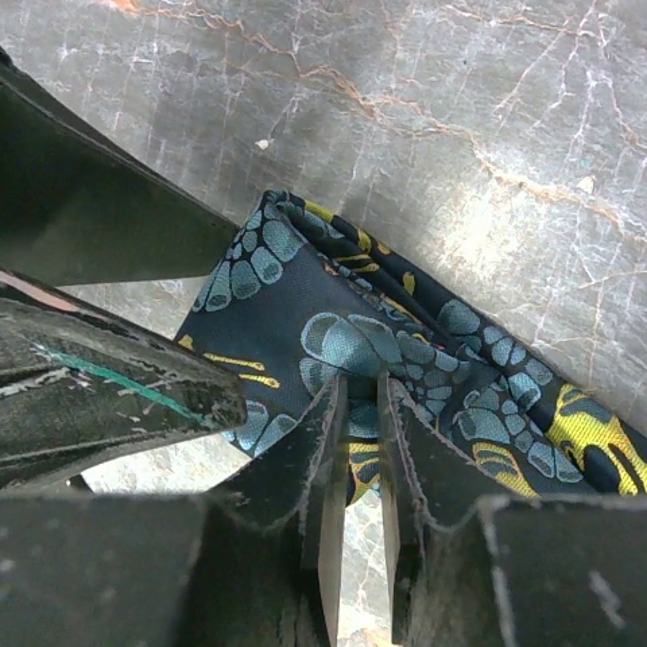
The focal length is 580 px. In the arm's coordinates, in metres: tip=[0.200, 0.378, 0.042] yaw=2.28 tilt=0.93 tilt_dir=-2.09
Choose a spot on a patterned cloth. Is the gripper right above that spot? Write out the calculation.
Patterned cloth: pixel (318, 306)
Where the gripper would land: (362, 390)
Gap right in the picture ≈ -0.007 m
Gap up in the picture ≈ 0.021 m
Picture right, in the arm's axes = (cos(yaw), sin(yaw)) = (cos(2.28), sin(2.28)) = (-0.651, 0.759)
Picture up, in the arm's axes = (-sin(yaw), cos(yaw)) = (-0.759, -0.651)
Move = gap right × picture right + gap up × picture up = -0.007 × (-0.651, 0.759) + 0.021 × (-0.759, -0.651) = (-0.011, -0.019) m
New position = tip + move = (0.200, 0.378) + (-0.011, -0.019) = (0.189, 0.359) m
Length of the move = √((-0.011)² + (-0.019)²) = 0.022 m
Lined up (within 0.02 m)? 0.022 ≥ 0.02, so no
